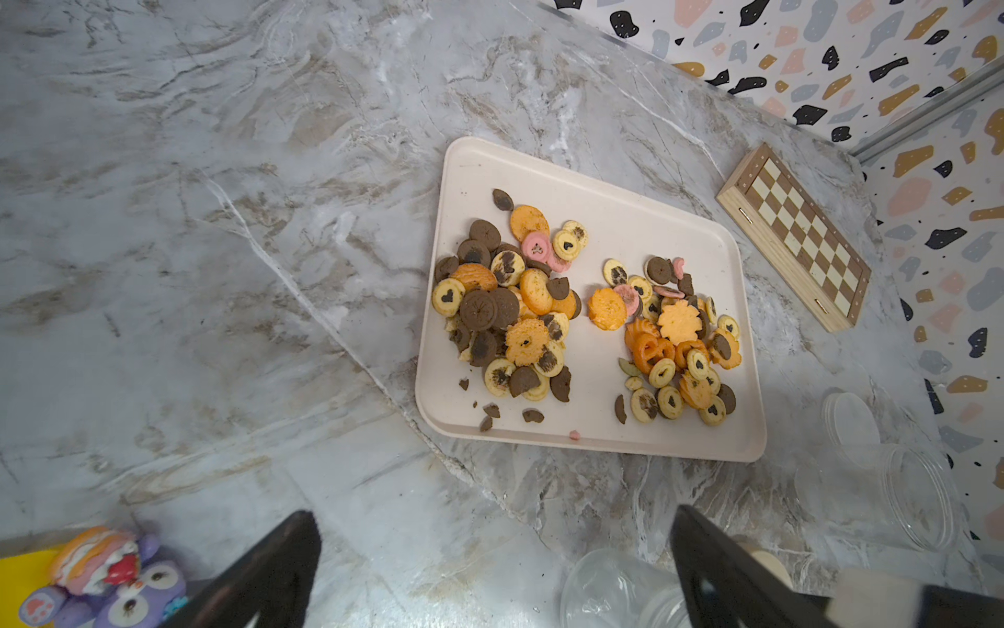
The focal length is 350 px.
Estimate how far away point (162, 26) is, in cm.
27.9
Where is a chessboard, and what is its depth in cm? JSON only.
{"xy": [772, 208], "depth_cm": 46.3}
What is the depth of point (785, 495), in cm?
38.7
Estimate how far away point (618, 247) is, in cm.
38.8
